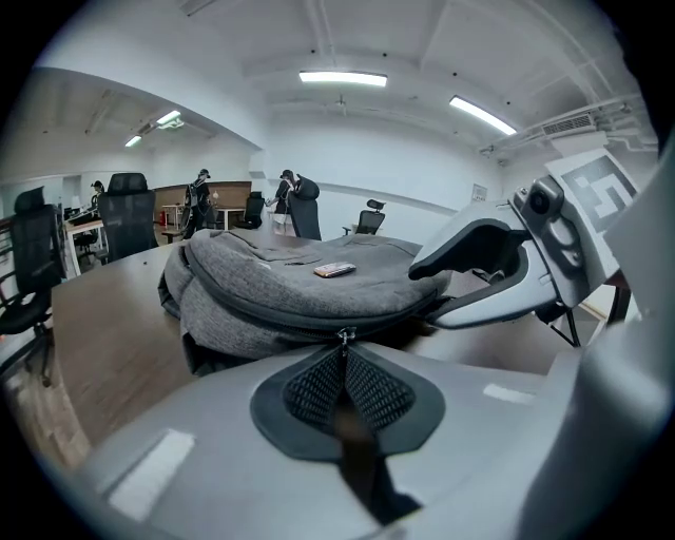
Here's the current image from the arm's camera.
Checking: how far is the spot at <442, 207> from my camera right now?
301 centimetres
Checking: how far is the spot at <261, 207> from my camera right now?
312 centimetres
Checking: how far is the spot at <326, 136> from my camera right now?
274 centimetres
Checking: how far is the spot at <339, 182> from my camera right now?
306 centimetres
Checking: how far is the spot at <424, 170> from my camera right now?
279 centimetres
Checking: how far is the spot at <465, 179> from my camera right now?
272 centimetres
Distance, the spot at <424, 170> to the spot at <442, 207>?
88 centimetres
